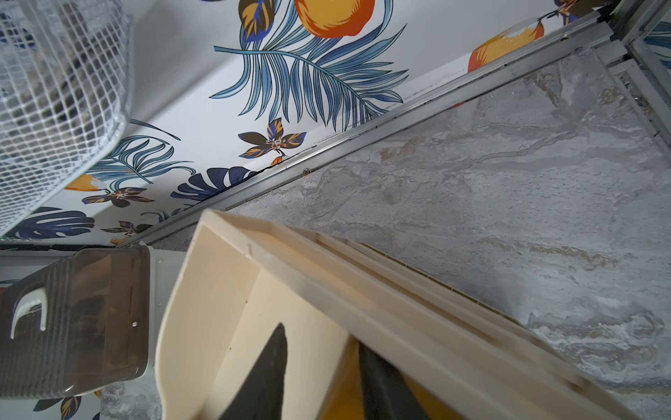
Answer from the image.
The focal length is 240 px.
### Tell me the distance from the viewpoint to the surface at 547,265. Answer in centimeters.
27.3

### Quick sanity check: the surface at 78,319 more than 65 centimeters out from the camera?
No

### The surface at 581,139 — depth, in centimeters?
28.0

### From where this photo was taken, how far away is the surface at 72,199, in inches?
18.4

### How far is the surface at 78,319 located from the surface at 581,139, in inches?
26.5

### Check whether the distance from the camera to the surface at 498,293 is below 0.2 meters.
No

